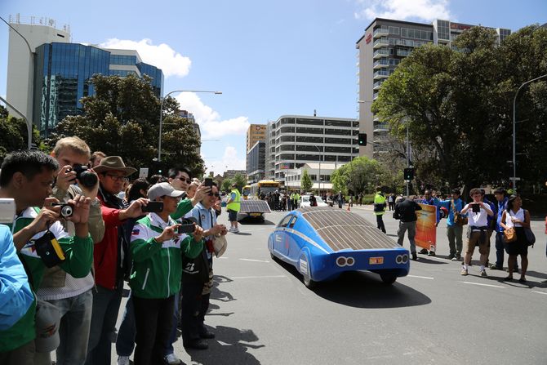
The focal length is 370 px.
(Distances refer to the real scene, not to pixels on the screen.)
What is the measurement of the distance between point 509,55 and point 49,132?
8329 cm

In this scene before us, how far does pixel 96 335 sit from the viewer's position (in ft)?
9.68

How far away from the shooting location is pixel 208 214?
187 inches

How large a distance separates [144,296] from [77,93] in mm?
87440

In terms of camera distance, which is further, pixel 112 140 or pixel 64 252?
pixel 112 140

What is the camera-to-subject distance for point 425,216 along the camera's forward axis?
10977mm

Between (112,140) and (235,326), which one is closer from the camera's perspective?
(235,326)

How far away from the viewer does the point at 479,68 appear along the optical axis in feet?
106

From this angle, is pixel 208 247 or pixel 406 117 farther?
pixel 406 117

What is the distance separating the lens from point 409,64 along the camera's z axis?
118ft

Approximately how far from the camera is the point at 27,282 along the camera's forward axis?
1593 mm

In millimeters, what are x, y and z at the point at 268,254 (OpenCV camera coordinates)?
(-151, 2038, 10500)

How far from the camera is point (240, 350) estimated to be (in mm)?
4074

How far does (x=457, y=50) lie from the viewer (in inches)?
1444

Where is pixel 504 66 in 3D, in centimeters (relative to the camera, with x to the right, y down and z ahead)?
(2003, -1003, 3203)

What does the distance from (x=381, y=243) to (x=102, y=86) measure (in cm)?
3157

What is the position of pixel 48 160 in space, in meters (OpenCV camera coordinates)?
(-1.26, -0.12, 2.07)

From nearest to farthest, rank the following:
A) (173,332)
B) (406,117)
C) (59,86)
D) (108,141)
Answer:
(173,332), (108,141), (406,117), (59,86)

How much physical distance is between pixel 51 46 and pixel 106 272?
9068cm

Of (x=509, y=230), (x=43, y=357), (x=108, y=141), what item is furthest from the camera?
(x=108, y=141)

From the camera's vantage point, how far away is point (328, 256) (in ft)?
19.5

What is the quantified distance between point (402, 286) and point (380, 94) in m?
33.9

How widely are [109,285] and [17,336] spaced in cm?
130
